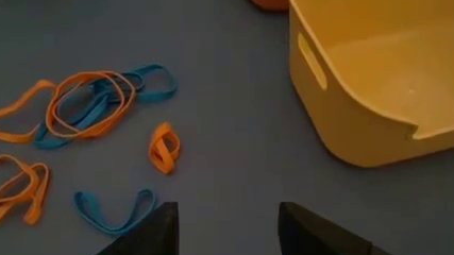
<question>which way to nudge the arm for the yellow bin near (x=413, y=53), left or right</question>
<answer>Right</answer>
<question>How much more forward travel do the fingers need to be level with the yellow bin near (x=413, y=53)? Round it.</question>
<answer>About 0.21 meters</answer>
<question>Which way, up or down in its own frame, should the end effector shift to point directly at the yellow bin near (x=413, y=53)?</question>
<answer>Up</answer>
